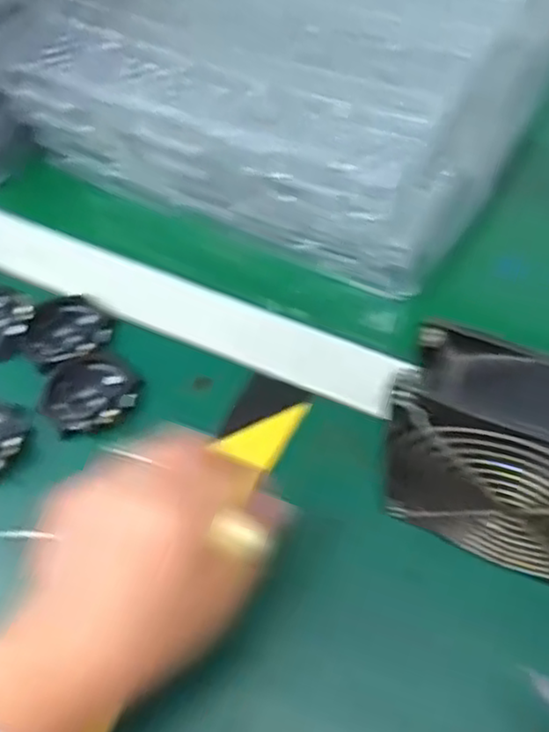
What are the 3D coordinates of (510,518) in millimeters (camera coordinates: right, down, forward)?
(104, 67, 296)

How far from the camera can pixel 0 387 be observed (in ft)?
1.446

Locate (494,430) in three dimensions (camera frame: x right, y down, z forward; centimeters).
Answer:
(8.3, 2.4, 25.8)

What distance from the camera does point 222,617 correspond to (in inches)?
11.97

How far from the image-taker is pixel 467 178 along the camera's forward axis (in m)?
0.457

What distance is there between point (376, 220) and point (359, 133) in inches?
2.41

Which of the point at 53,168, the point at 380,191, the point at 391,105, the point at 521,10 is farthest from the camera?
the point at 53,168

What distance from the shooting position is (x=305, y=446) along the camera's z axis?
40.3 centimetres

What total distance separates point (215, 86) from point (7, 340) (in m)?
0.214

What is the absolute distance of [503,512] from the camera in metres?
0.294

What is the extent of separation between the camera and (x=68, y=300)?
467 millimetres

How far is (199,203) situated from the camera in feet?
1.607

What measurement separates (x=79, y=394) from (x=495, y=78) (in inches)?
13.56

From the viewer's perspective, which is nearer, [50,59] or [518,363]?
[518,363]

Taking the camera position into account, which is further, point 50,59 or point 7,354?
point 50,59

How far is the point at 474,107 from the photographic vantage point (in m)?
0.467

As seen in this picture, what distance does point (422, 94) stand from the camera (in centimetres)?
46.7

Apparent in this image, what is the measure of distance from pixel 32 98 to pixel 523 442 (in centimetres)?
42.2

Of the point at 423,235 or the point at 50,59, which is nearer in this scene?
the point at 423,235

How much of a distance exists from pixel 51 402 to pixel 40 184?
225mm

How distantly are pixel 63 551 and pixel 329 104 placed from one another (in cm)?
32.3

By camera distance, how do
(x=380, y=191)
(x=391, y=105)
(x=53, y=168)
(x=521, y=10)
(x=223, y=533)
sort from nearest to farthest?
(x=223, y=533) → (x=380, y=191) → (x=391, y=105) → (x=521, y=10) → (x=53, y=168)

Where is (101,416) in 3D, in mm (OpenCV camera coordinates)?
(-94, 29, 406)
